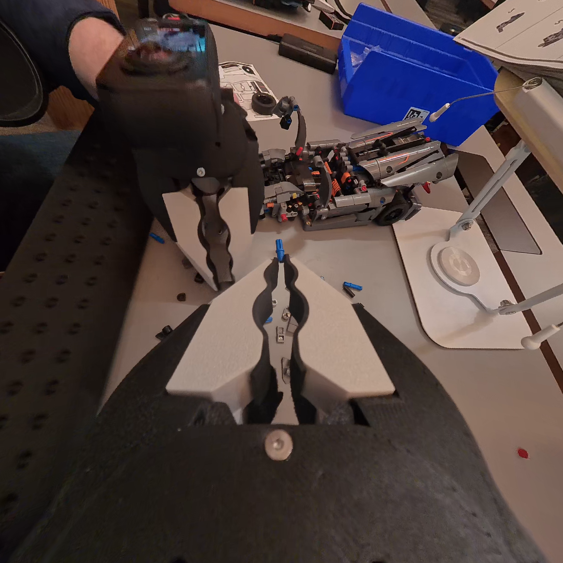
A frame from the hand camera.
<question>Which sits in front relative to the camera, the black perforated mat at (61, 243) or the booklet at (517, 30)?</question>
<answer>That's the black perforated mat.</answer>
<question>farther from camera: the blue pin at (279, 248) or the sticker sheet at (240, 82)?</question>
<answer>the sticker sheet</answer>
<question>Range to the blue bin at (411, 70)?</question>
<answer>The camera is 39.0 centimeters from the blue bin at (411, 70).</answer>
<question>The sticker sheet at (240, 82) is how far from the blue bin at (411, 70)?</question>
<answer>Just about 29.4 centimeters.</answer>
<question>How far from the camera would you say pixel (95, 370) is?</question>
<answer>About 19.0 centimeters.</answer>
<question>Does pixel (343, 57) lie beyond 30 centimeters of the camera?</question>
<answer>yes</answer>
